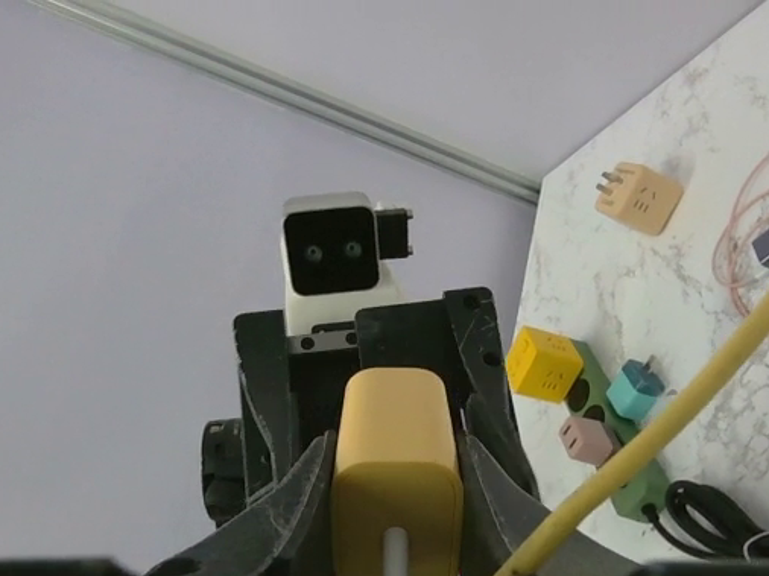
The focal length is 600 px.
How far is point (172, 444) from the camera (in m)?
0.774
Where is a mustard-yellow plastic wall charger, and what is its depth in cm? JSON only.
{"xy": [395, 479], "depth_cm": 11.4}
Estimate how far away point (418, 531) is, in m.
0.087
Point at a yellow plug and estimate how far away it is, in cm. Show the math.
Position in the image: (639, 196)
Opposite edges: (605, 180), (671, 213)
Span in the image = √((671 − 605)² + (213 − 180)²) = 74 px
Physical span ≈ 7.6 cm
Depth = focal length × physical span / span in the image = 600 × 7.6 / 74 = 61.6 cm
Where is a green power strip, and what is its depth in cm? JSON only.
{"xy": [587, 401], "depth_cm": 62.3}
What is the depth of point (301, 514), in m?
0.096
